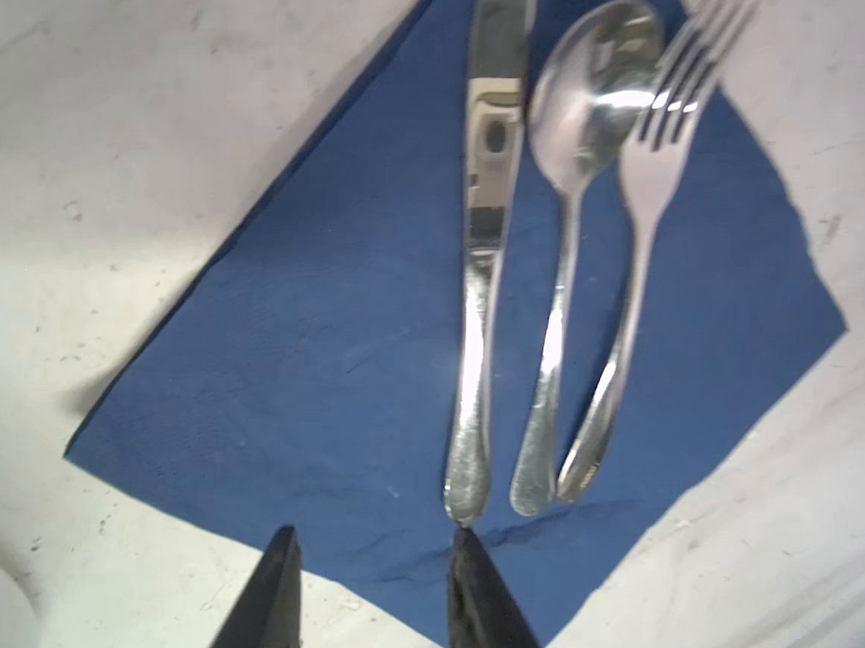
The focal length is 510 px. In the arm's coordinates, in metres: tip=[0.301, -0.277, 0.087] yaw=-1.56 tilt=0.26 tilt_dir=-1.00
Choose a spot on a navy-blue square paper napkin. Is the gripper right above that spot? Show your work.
Navy-blue square paper napkin: pixel (276, 413)
Going straight down, the gripper lands at: (329, 377)
Gap right in the picture ~ -0.016 m
Gap up in the picture ~ -0.010 m
Picture right, in the arm's axes = (cos(yaw), sin(yaw)) = (cos(-1.56), sin(-1.56)) = (0.011, -1.000)
Picture up, in the arm's axes = (-sin(yaw), cos(yaw)) = (1.000, 0.011)
Move = gap right * picture right + gap up * picture up = -0.016 * (0.011, -1.000) + (-0.010) * (1.000, 0.011) = (-0.010, 0.016) m
Goal = tip + move = (0.301, -0.277) + (-0.010, 0.016) = (0.291, -0.261) m
Distance to move = sqrt((-0.010)**2 + 0.016**2) = 0.019 m
Lined up (within 0.02 m)? 0.019 < 0.02, so yes
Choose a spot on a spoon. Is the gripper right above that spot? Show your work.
Spoon: pixel (600, 70)
Going straight down, the gripper lands at: (329, 377)
Gap right in the picture ~ 0.068 m
Gap up in the picture ~ 0.082 m
Picture right, in the arm's axes = (cos(yaw), sin(yaw)) = (cos(-1.56), sin(-1.56)) = (0.011, -1.000)
Picture up, in the arm's axes = (-sin(yaw), cos(yaw)) = (1.000, 0.011)
Move = gap right * picture right + gap up * picture up = 0.068 * (0.011, -1.000) + 0.082 * (1.000, 0.011) = (0.083, -0.067) m
Goal = tip + move = (0.301, -0.277) + (0.083, -0.067) = (0.384, -0.344) m
Distance to move = sqrt(0.083**2 + (-0.067)**2) = 0.107 m
Lined up (within 0.02 m)? 0.107 >= 0.02, so no
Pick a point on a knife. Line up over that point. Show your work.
Knife: pixel (506, 5)
Going straight down, the gripper lands at: (329, 377)
Gap right in the picture ~ 0.048 m
Gap up in the picture ~ 0.096 m
Picture right, in the arm's axes = (cos(yaw), sin(yaw)) = (cos(-1.56), sin(-1.56)) = (0.011, -1.000)
Picture up, in the arm's axes = (-sin(yaw), cos(yaw)) = (1.000, 0.011)
Move = gap right * picture right + gap up * picture up = 0.048 * (0.011, -1.000) + 0.096 * (1.000, 0.011) = (0.097, -0.047) m
Goal = tip + move = (0.301, -0.277) + (0.097, -0.047) = (0.398, -0.324) m
Distance to move = sqrt(0.097**2 + (-0.047)**2) = 0.108 m
Already lined up (within 0.02 m)? 0.108 >= 0.02, so no
